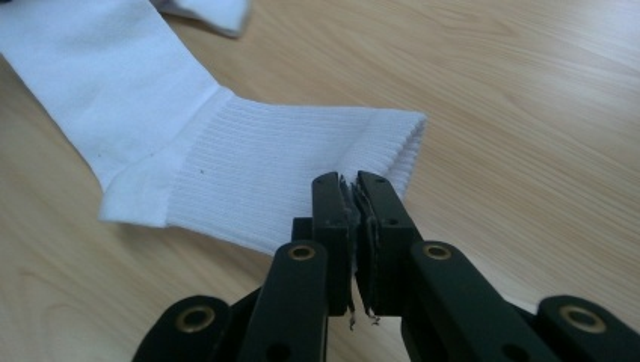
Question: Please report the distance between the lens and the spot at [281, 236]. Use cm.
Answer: I'd say 10.6 cm.

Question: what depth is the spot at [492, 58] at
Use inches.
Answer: Estimated at 7.8 in.

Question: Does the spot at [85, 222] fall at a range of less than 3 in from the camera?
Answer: No.

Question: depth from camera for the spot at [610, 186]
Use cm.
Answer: I'd say 15.5 cm.

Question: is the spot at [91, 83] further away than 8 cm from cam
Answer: Yes.

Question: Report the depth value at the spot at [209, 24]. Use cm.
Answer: 23.5 cm.

